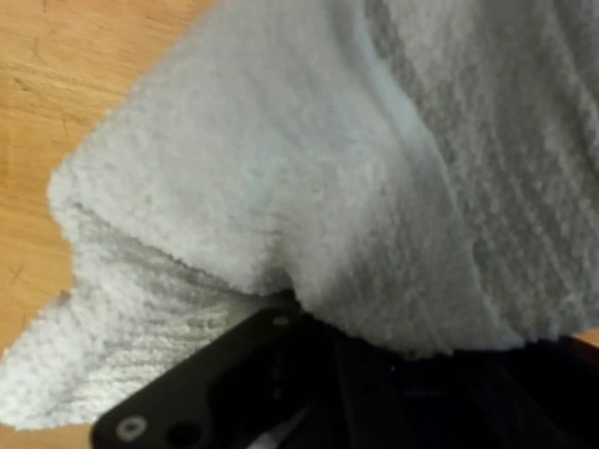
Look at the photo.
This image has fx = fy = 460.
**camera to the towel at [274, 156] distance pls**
Depth: 106 mm.

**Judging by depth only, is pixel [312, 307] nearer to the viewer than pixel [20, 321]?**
yes

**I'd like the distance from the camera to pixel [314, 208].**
104 mm from the camera.

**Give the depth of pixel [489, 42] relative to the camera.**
About 103 mm from the camera.

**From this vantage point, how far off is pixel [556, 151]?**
The depth is 101 mm.

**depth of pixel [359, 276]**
Its depth is about 102 mm.

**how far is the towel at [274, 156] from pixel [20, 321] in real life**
Roughly 286 mm in a straight line.

